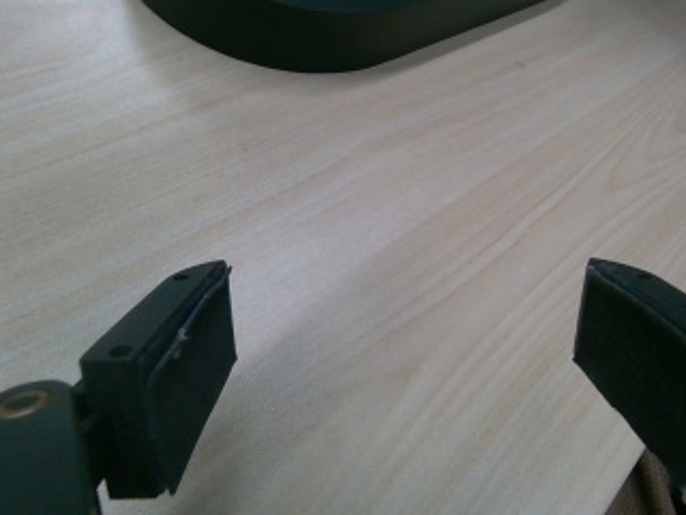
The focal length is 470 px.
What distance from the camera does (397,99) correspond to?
0.20 metres

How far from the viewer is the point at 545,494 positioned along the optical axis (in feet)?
0.45

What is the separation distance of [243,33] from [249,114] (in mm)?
32

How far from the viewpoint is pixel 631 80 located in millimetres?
264

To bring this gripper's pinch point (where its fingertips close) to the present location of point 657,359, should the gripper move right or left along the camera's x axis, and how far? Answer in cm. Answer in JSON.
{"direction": "right", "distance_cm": 3.6}

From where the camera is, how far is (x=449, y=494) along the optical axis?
0.13m

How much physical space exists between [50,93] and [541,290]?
0.19m

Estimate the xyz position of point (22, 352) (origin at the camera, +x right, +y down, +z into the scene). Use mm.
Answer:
(-84, 25, 124)

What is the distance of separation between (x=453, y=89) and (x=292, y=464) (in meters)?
0.18

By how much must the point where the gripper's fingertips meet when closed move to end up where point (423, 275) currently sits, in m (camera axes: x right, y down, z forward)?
(0.015, -0.001, 0.052)

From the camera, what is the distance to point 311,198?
0.554 ft

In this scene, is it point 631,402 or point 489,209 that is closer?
point 631,402

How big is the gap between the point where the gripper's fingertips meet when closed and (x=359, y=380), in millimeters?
42

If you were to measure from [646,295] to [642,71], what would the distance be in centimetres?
26.0

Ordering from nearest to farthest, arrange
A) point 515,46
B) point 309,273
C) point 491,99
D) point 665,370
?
1. point 665,370
2. point 309,273
3. point 491,99
4. point 515,46

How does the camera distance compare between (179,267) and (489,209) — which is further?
(489,209)

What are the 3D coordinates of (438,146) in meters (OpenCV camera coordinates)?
(0.041, -0.047, 0.197)

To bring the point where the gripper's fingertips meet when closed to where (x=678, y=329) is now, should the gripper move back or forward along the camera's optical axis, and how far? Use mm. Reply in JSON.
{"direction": "back", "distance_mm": 45}

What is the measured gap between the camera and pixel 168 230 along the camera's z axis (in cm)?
15.0

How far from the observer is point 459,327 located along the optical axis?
15.8 centimetres

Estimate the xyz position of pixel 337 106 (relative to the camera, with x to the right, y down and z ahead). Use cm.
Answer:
(-0.2, -6.3, 19.4)

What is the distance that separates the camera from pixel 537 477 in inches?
5.49

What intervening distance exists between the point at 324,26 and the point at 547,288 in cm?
13.2

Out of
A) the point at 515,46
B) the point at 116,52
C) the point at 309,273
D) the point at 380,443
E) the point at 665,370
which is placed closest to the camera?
the point at 665,370

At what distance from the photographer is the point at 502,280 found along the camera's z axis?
6.79 inches

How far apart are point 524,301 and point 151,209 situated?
0.13m
